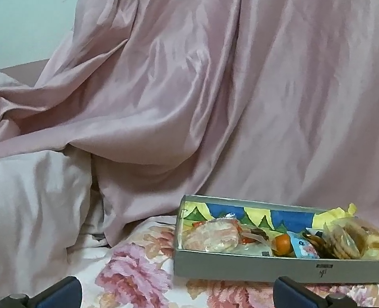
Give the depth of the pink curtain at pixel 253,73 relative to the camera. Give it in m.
0.580 meters
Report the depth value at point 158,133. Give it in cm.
45.8 centimeters
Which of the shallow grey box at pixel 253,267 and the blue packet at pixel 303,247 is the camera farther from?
The blue packet
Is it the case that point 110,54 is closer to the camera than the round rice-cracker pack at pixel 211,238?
No
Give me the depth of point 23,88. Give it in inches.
17.5 inches
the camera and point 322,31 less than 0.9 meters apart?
Yes
